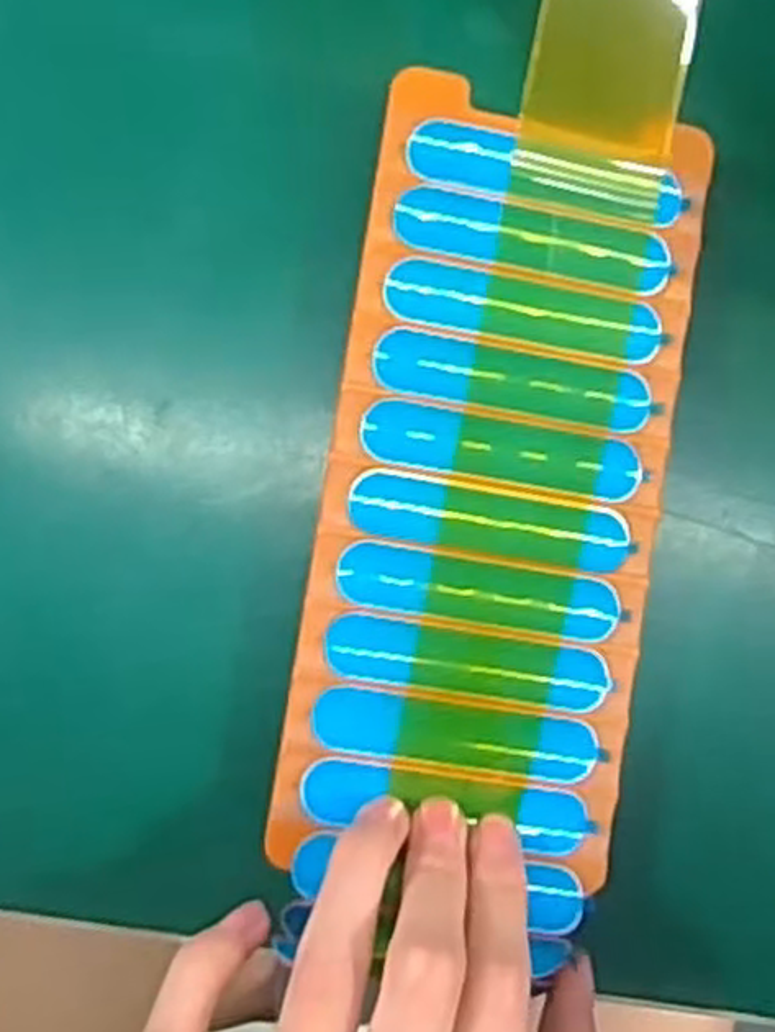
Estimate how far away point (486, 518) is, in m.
0.248
